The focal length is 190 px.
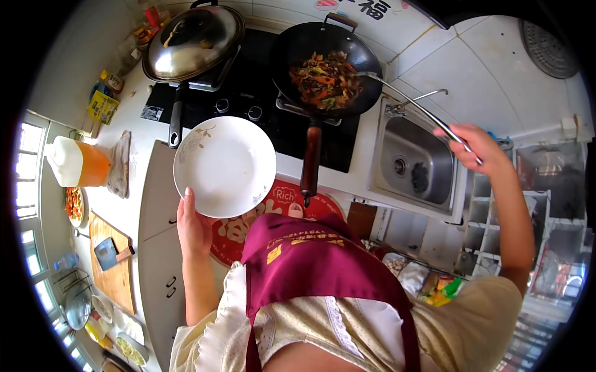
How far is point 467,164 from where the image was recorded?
9.61 inches

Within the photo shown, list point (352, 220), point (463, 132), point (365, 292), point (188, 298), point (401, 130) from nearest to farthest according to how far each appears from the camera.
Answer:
point (365, 292) < point (463, 132) < point (188, 298) < point (401, 130) < point (352, 220)

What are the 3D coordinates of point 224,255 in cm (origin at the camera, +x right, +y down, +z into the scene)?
(-61.7, 51.2, 122.3)

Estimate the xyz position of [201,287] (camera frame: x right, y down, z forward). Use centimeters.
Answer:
(-20.1, 19.2, 27.6)

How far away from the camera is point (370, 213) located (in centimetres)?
147.6

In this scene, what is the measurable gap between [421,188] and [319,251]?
801 millimetres

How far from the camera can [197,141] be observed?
335 mm

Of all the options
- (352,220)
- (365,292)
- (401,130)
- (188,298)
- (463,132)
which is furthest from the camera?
(352,220)

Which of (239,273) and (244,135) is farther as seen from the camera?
(244,135)

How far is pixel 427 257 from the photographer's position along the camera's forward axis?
1.006 metres

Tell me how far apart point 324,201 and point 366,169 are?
2.665 feet

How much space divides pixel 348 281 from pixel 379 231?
1377 millimetres

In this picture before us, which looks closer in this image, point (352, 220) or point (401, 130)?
point (401, 130)

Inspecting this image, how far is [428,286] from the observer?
2.223 ft

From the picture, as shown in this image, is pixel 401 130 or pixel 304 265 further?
pixel 401 130

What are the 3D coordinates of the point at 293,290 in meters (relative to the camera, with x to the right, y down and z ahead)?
(-0.022, 0.141, 0.225)

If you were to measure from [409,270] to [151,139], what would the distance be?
4.268ft

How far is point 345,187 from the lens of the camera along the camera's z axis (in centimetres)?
59.4

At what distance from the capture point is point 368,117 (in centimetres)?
62.1

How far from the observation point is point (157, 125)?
452 mm

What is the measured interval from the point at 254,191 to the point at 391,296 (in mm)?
288

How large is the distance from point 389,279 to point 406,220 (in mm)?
1443

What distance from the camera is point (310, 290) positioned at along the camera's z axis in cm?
23.3
